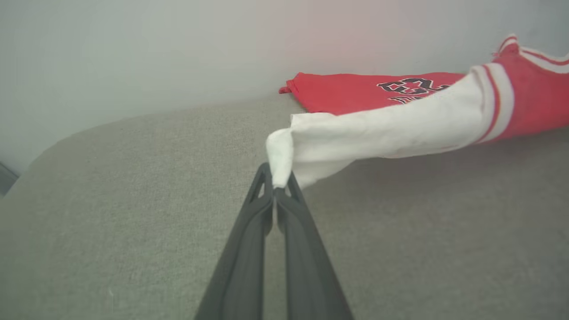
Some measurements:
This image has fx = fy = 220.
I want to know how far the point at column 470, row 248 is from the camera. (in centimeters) About 16.2 cm.
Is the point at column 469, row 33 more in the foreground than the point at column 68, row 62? No.
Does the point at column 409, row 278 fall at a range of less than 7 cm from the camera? No.
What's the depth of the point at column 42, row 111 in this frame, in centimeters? About 44.8 cm.
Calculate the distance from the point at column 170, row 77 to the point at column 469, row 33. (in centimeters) About 70.9 cm.
